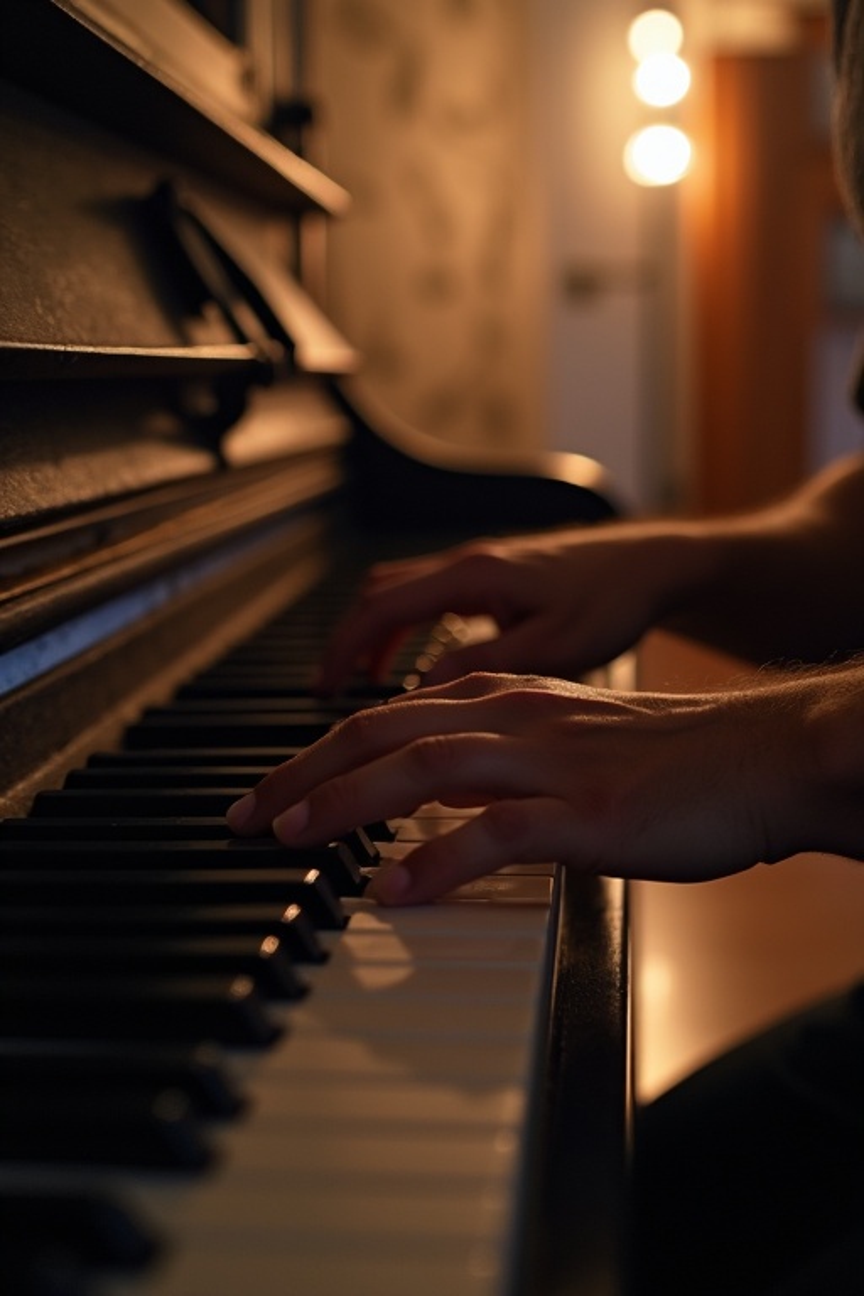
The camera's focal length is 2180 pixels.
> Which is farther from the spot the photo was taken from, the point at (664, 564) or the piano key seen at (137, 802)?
point at (664, 564)
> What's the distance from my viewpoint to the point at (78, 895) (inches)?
28.3
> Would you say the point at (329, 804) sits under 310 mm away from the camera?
no
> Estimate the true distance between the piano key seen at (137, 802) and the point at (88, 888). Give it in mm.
102
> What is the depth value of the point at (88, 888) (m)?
0.718
